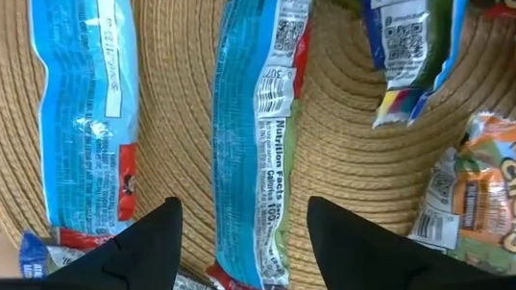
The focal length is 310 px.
Question: A caption banner slides in from one edge of the photo. From which edge, top or bottom, must it come to cover the crumpled blue-and-green bar at (411, 47) before the orange-marked bar at (483, 201)?
(A) bottom (B) top
Answer: B

Question: To slide the crumpled blue-and-green bar at (411, 47) away from the centre of the photo, which side of it should I push, left or right?
(A) right (B) left
Answer: B

Question: Assuming grippers parked at each side edge of the image and the closer one picks things up, will the left gripper pick up the orange-marked bar at (483, 201)?
(A) no (B) yes
Answer: A

